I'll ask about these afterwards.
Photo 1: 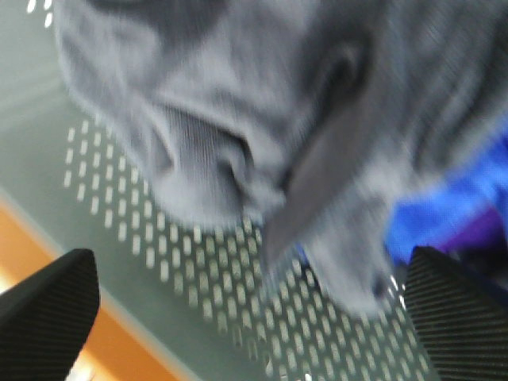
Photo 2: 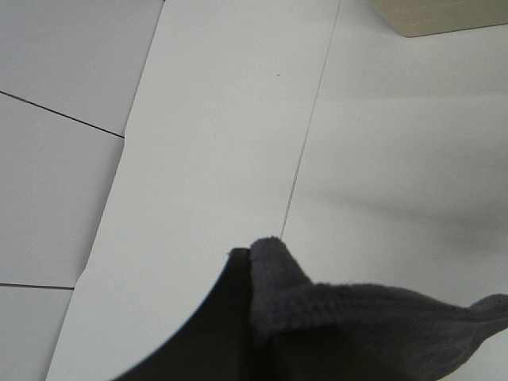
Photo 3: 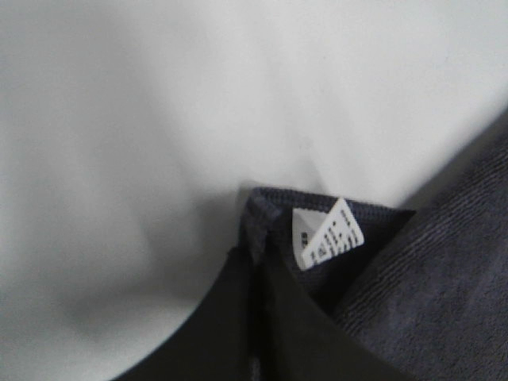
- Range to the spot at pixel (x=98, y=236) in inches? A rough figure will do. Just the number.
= 4
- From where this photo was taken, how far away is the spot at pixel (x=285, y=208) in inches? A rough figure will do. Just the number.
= 5
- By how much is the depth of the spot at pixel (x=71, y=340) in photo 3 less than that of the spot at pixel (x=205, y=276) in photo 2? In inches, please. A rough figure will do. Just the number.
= 24
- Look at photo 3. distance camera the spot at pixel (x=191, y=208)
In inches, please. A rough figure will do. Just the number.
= 5
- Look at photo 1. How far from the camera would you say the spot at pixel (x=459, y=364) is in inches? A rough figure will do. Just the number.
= 4
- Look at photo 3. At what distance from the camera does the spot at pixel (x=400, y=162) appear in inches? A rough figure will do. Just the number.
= 6
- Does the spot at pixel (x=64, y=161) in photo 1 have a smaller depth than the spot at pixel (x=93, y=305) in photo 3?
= no
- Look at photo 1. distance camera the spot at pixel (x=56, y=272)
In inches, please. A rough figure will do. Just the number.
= 4
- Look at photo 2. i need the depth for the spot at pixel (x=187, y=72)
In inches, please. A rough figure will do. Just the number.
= 37
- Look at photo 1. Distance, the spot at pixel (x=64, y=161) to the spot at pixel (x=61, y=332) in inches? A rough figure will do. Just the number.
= 17
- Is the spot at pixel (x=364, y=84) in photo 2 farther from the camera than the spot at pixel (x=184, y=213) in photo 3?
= yes
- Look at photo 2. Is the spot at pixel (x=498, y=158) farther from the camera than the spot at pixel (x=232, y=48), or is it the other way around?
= spot at pixel (x=232, y=48)
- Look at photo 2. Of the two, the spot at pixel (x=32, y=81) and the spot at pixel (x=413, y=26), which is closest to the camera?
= spot at pixel (x=413, y=26)
